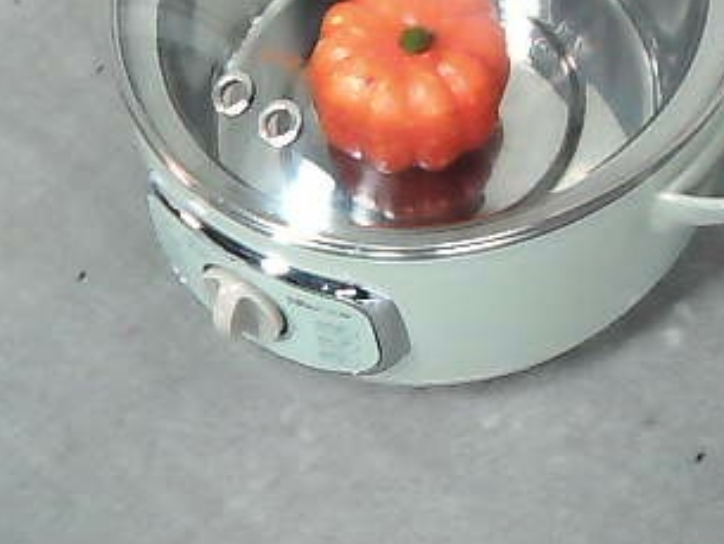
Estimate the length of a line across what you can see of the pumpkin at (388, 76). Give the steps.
Physical size ~ 8.1 cm
Edge pixels: (304, 74), (506, 79)
Size in the image = sqrt((506 - 304)**2 + (79 - 74)**2) = 202 px
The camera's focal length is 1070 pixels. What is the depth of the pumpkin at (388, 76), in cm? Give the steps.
Depth = focal length * physical size / size in the image = 1070 * 8.1 / 202 = 42.9 cm
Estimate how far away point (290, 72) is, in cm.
51.6
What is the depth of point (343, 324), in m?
0.400
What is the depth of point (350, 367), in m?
0.427
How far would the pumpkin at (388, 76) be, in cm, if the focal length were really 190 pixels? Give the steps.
Depth = focal length * physical size / size in the image = 190 * 8.1 / 202 = 7.6 cm
